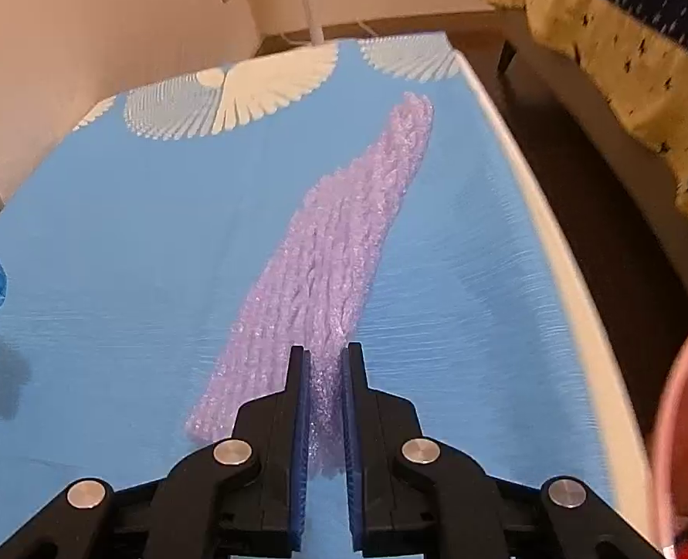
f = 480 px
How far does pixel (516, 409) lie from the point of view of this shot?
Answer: 18.5cm
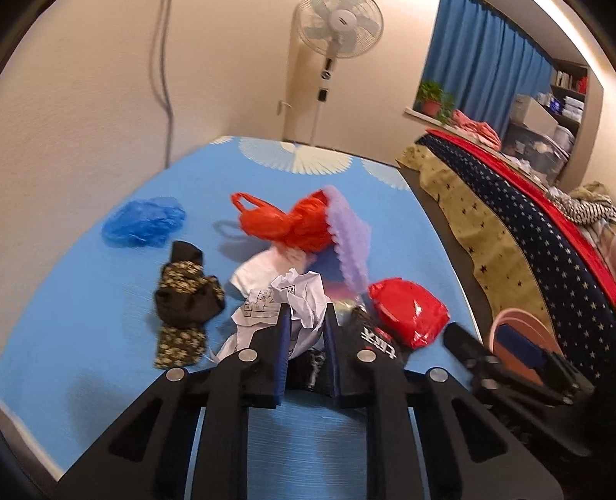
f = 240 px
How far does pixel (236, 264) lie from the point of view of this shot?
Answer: 23.0cm
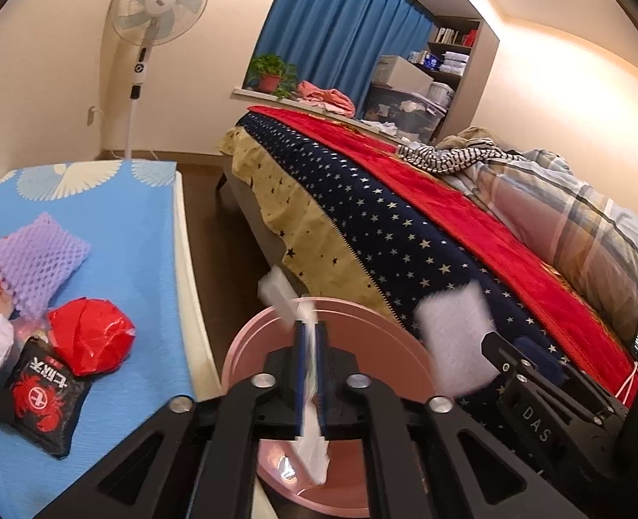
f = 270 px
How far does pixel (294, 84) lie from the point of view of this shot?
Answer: 168.0cm
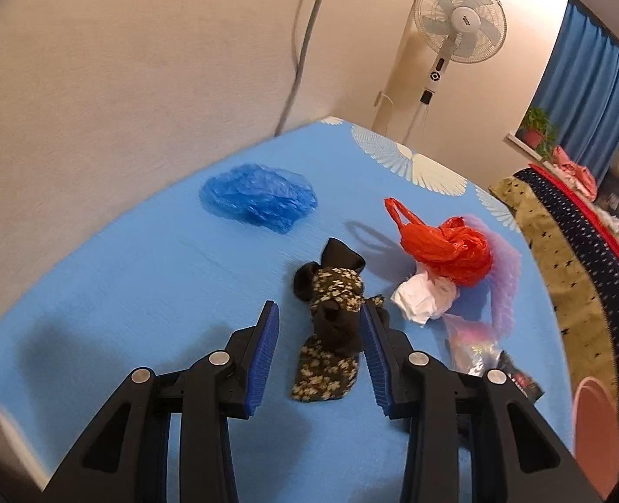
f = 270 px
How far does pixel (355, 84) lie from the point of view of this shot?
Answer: 60.6cm
